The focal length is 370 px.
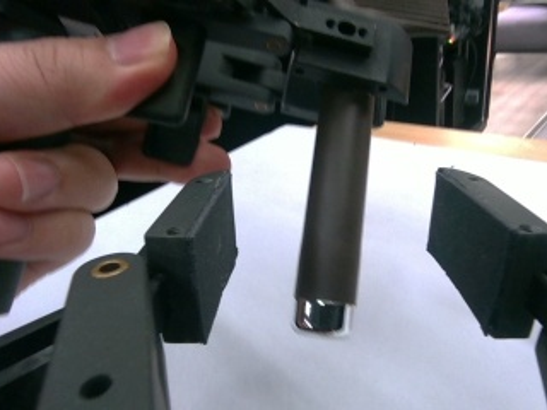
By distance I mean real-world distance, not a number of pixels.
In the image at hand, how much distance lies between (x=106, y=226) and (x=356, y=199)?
0.324 meters

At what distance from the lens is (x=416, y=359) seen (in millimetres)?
183

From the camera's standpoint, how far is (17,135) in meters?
0.088

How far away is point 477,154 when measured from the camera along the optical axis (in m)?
0.359

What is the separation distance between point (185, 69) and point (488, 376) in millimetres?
184

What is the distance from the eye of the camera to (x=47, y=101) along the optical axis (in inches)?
3.29

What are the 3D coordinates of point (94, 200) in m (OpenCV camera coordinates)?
(-0.046, -0.001, 0.100)

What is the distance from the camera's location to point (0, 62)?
0.080 metres

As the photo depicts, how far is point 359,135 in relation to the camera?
0.104m

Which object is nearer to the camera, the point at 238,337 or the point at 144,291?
the point at 144,291

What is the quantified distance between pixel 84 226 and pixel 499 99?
2737mm

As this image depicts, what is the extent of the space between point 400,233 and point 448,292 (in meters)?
0.069

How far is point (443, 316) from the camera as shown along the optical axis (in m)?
0.201

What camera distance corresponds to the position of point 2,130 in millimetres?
86

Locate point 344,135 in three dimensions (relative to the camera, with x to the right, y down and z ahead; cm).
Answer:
(2.0, -1.9, 10.2)

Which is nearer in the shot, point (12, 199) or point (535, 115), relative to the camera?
point (12, 199)

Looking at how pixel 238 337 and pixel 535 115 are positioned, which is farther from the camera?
pixel 535 115

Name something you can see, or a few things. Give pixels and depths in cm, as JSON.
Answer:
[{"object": "counter", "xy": [407, 359], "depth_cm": 18.4}]
